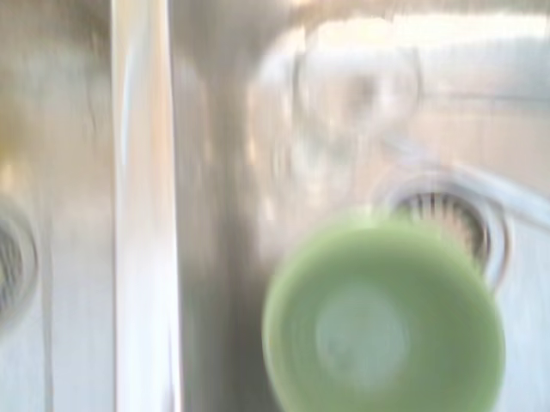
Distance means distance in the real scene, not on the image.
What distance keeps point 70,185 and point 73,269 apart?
6.7 cm

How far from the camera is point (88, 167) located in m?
0.420

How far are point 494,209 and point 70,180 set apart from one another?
340mm

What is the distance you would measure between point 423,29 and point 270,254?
0.227 metres

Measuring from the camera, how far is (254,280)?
15.82 inches

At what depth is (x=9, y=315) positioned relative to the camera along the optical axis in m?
0.400

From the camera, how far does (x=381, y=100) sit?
42.7 centimetres

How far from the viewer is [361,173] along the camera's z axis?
41.8 centimetres

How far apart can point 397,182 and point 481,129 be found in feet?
0.270

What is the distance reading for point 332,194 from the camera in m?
0.415

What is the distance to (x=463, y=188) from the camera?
0.415 meters

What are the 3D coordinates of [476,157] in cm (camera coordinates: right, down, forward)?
(15.7, -4.2, 41.9)

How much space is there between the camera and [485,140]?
421 millimetres

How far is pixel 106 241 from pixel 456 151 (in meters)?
0.290

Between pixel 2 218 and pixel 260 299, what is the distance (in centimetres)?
21.6

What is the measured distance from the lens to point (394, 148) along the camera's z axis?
42.1 cm

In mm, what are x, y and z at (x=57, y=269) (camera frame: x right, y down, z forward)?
(-176, 47, 407)

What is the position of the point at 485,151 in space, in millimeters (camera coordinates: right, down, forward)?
(165, -47, 420)
